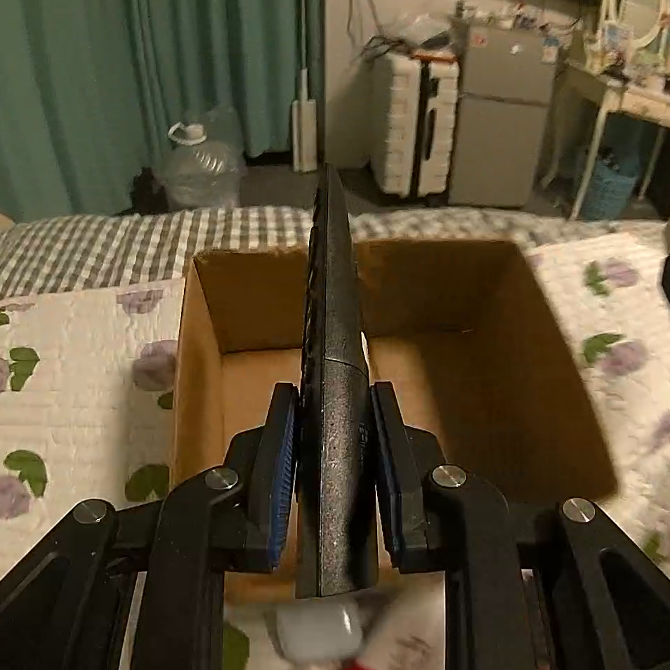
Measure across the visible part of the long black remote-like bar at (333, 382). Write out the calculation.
Actual span ≈ 1.7 cm
Opposite edges: (301, 382), (369, 383)
Span in the image = √((369 − 301)² + (383 − 382)²) = 68 px
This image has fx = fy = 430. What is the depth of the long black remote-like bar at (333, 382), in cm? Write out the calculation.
Distance = focal length × actual span ÷ span in the image = 430 × 1.7 ÷ 68 = 10.8 cm
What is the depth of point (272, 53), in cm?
181.7
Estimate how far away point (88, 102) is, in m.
1.389
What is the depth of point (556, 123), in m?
1.794
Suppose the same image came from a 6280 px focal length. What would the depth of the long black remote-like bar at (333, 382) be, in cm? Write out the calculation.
Distance = focal length × actual span ÷ span in the image = 6280 × 1.7 ÷ 68 = 157.0 cm
